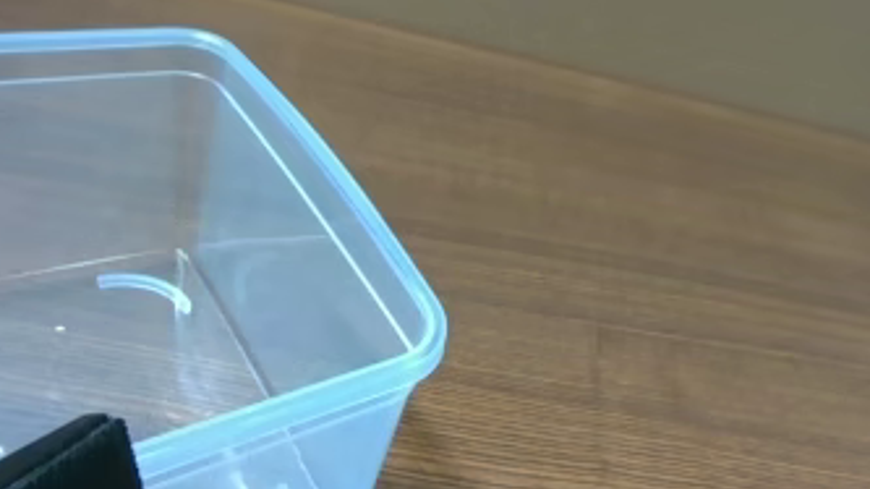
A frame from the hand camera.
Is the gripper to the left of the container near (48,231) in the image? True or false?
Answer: false
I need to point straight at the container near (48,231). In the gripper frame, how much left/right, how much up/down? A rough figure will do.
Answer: left 19 centimetres / down 9 centimetres
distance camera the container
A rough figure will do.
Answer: roughly 32 centimetres
